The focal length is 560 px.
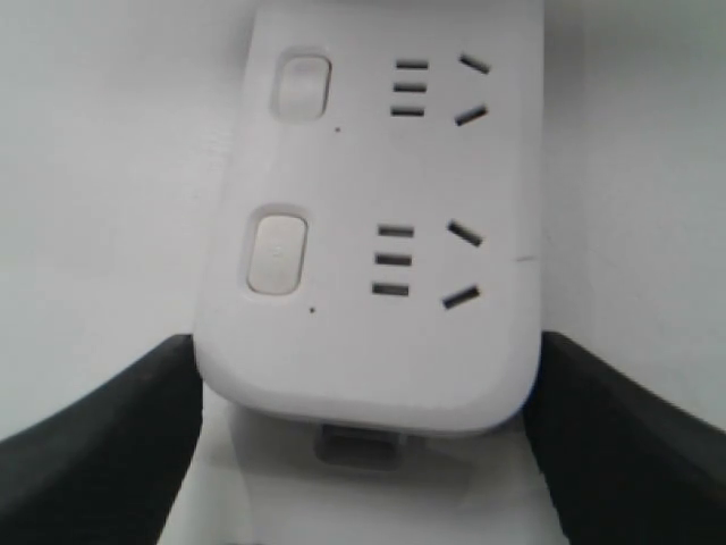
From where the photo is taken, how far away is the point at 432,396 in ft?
0.343

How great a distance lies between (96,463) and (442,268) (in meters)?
0.068

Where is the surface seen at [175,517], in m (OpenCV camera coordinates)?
(-0.043, 0.062, 0.130)

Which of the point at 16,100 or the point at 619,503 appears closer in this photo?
the point at 619,503

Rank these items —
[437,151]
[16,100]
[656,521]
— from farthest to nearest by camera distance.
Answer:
[16,100] > [437,151] > [656,521]

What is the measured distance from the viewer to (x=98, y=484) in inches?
3.16

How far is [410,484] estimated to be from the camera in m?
0.128

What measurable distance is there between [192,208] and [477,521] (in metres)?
0.107

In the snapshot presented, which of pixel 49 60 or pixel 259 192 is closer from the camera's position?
pixel 259 192

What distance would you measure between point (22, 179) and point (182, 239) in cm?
5.4

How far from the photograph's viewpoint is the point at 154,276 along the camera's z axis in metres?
0.151

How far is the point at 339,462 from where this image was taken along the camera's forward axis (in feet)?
0.423

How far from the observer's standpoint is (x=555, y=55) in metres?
0.164

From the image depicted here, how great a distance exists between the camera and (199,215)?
157mm

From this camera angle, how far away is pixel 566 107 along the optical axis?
6.23 inches

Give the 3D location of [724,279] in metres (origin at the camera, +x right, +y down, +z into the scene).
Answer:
(0.089, 0.008, 0.138)

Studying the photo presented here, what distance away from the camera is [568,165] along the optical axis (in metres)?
0.152

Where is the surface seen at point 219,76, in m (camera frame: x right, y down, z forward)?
(-0.043, -0.052, 0.172)

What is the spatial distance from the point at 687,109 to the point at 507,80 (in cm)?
6.2

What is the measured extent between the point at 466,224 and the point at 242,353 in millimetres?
53

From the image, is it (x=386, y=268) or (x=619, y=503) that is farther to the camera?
(x=386, y=268)

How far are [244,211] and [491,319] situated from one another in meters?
0.057

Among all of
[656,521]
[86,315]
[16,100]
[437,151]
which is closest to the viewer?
[656,521]
